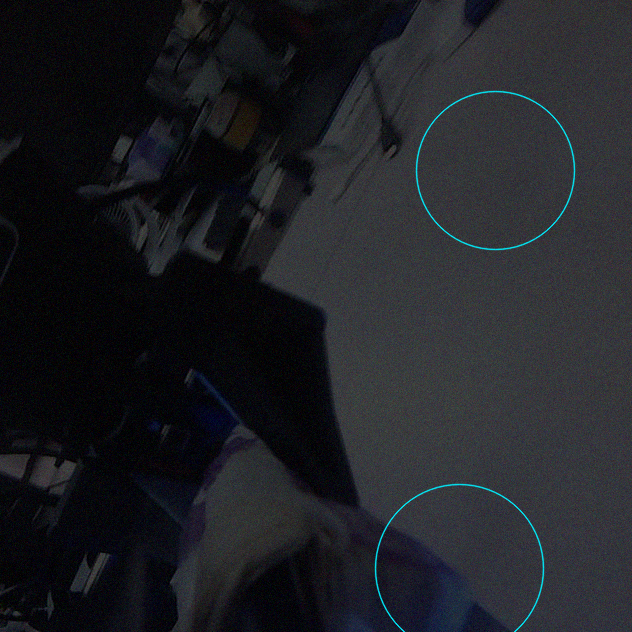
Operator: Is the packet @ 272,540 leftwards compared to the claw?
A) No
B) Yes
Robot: A) No
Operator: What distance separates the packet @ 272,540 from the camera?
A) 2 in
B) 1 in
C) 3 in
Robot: C) 3 in
